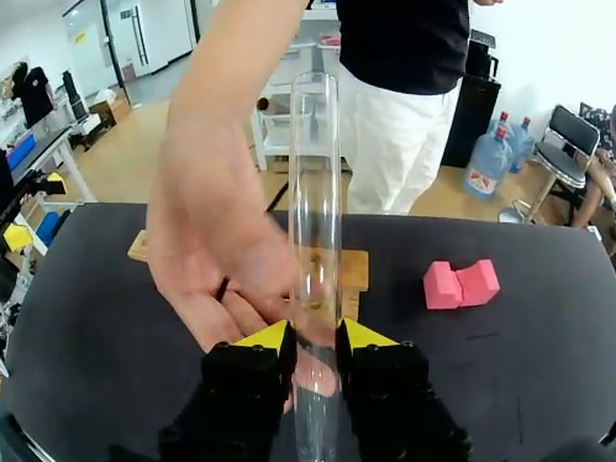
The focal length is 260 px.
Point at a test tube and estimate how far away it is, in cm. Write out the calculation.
Location: (316, 204)
Endpoints: (299, 278), (340, 278)
Size in pixels = 340 − 299 = 41 px
True size ≈ 1.7 cm
Distance = focal length × true size / size in pixels = 260 × 1.7 / 41 = 10.8 cm
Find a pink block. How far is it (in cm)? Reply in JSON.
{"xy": [442, 288], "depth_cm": 24.9}
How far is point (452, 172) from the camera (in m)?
1.669
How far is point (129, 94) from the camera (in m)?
2.860
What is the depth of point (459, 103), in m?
1.333
